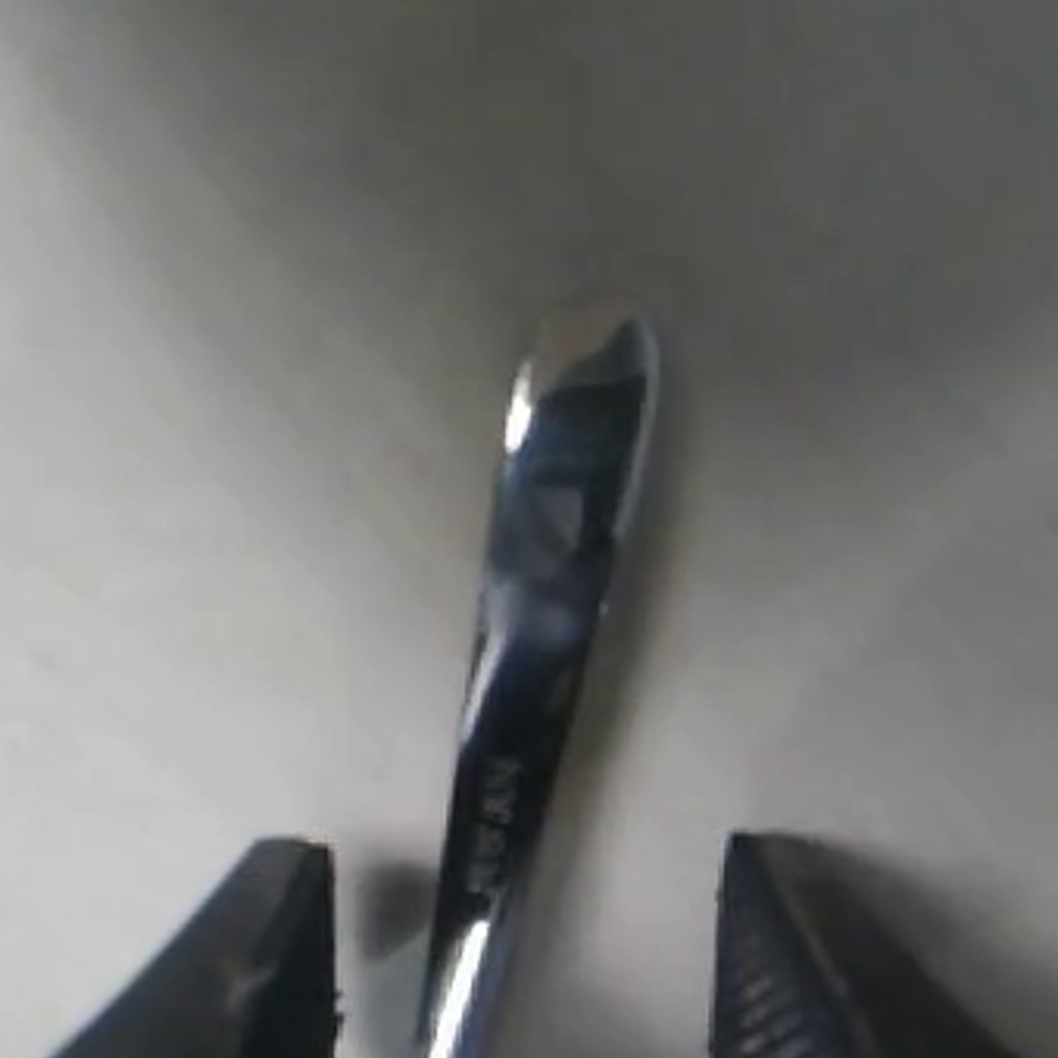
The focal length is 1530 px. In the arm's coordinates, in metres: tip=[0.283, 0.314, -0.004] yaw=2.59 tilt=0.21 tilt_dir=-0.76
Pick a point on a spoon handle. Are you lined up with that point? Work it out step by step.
Spoon handle: at (535, 619)
Going straight down, the gripper lands at: (534, 932)
Offset right in the picture ≈ -0.001 m
Offset up in the picture ≈ 0.026 m
Picture right, in the arm's axes = (cos(yaw), sin(yaw)) = (cos(2.59), sin(2.59)) = (-0.852, 0.524)
Picture up, in the arm's axes = (-sin(yaw), cos(yaw)) = (-0.524, -0.852)
Move = offset right * picture right + offset up * picture up = -0.001 * (-0.852, 0.524) + 0.026 * (-0.524, -0.852) = (-0.013, -0.023) m
New position = tip + move = (0.283, 0.314) + (-0.013, -0.023) = (0.270, 0.291) m
Distance to move = sqrt((-0.013)^2 + (-0.023)^2) = 0.026 m
Lined up (within 0.02 m)? 0.026 >= 0.02, so no
